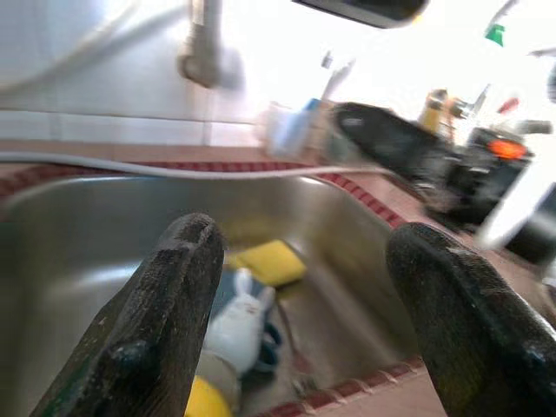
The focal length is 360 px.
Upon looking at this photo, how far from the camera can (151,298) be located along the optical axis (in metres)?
0.063

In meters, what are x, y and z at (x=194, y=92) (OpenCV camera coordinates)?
(-0.116, -0.154, 0.469)

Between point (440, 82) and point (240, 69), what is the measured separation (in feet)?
1.311

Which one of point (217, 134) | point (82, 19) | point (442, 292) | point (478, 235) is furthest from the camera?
point (217, 134)

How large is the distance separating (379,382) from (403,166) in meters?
0.129

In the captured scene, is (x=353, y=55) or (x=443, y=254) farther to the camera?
(x=353, y=55)

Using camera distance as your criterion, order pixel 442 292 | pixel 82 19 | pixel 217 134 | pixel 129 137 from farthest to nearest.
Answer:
pixel 217 134 → pixel 129 137 → pixel 82 19 → pixel 442 292

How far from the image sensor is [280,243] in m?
0.535

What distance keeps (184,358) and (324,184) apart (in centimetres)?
44.2

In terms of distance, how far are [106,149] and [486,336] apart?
1.493 feet

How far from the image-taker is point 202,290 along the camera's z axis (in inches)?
3.26

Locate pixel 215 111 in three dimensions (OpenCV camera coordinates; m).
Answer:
(-0.093, -0.136, 0.496)

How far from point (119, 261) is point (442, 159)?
1.265 ft

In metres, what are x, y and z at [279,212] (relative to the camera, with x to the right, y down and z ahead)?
(-0.002, 0.007, 0.514)

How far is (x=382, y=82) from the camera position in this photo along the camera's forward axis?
555mm

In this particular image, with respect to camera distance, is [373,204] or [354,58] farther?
[354,58]

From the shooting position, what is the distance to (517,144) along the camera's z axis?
179 millimetres

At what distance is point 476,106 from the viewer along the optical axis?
2.042 feet

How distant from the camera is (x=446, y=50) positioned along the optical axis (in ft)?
2.069

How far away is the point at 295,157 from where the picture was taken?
51.7 centimetres

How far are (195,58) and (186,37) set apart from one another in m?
0.062

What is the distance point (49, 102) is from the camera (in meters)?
0.400

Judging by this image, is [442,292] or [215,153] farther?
[215,153]
